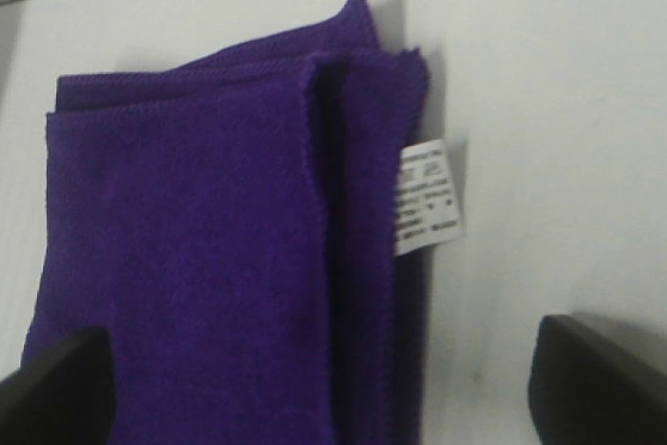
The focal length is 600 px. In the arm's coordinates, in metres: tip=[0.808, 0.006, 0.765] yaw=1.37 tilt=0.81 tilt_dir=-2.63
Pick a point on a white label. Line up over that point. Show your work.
White label: pixel (427, 200)
Going straight down, the gripper lands at: (423, 361)
Offset right in the picture ≈ 0.004 m
Offset up in the picture ≈ 0.044 m
Picture right, in the arm's axes = (cos(yaw), sin(yaw)) = (cos(1.37), sin(1.37)) = (0.199, 0.980)
Picture up, in the arm's axes = (-sin(yaw), cos(yaw)) = (-0.980, 0.199)
Move = offset right × picture right + offset up × picture up = 0.004 × (0.199, 0.980) + 0.044 × (-0.980, 0.199) = (-0.042, 0.013) m
New position = tip + move = (0.808, 0.006) + (-0.042, 0.013) = (0.766, 0.019) m
Distance to move = √((-0.042)² + 0.013²) = 0.044 m
Lined up before the move (within 0.02 m)? 0.044 ≥ 0.02, so no
